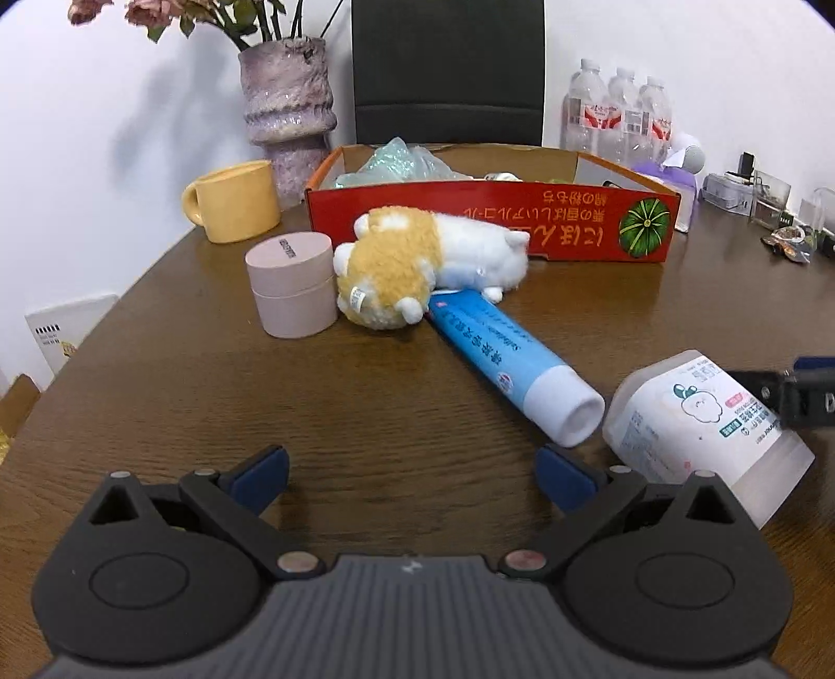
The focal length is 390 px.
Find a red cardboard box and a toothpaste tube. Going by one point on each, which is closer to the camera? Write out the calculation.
Red cardboard box: at (581, 206), depth ≈ 27.4 cm
Toothpaste tube: at (526, 371), depth ≈ 16.2 cm
Comparison: 16.2 < 27.4
Closer to the camera: toothpaste tube
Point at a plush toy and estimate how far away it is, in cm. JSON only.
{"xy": [407, 253], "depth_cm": 21.3}
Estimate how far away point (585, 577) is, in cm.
5.2
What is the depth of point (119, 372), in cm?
21.1
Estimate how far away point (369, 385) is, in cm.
19.5
